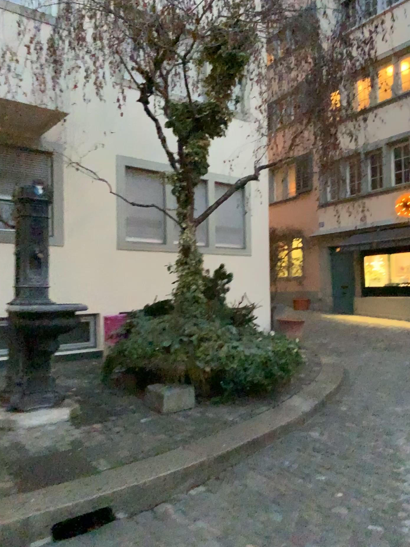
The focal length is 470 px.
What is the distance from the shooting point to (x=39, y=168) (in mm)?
4321

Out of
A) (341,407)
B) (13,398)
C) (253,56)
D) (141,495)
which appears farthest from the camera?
(341,407)

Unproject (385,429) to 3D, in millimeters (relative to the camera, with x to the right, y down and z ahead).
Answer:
(1584, 1364, 4123)

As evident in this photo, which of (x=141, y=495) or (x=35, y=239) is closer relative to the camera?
(x=141, y=495)

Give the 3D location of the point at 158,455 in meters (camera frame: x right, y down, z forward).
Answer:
(-0.32, 1.26, 3.24)

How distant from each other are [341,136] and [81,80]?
7.60ft

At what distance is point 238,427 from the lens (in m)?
3.89

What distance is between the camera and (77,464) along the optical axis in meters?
3.07

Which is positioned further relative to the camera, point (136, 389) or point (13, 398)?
point (136, 389)

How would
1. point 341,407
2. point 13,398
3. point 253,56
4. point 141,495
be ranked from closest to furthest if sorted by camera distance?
point 141,495
point 253,56
point 13,398
point 341,407

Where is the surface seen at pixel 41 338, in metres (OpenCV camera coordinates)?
(-1.47, 0.59, 4.23)

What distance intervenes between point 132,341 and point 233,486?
2.16m

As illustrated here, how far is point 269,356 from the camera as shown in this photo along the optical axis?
4.86 meters

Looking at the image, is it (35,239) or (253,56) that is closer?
(253,56)

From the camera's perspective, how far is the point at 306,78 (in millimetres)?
4040

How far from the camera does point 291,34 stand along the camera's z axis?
3.78m

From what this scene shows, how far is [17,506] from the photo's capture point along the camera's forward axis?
8.55 feet

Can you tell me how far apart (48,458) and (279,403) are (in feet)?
7.66

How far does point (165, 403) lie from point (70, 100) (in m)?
2.85

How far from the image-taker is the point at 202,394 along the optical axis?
4808 mm

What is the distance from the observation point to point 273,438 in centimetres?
402

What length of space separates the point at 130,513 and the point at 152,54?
3.08 meters

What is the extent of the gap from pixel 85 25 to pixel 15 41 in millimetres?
762
